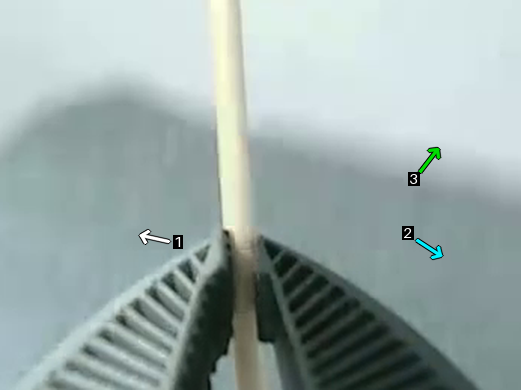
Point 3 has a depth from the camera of 54.7 centimeters.
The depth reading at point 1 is 46.3 centimeters.
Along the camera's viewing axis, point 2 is 47.0 centimeters out.
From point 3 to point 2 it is 11.1 centimeters.
